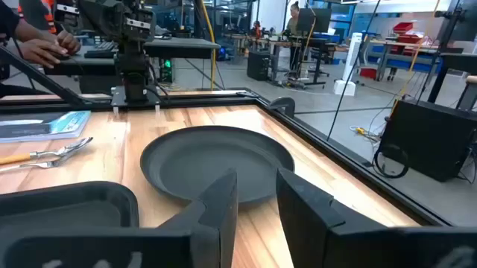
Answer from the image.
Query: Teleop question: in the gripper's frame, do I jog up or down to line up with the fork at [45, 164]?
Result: down
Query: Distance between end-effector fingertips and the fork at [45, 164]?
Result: 44 cm
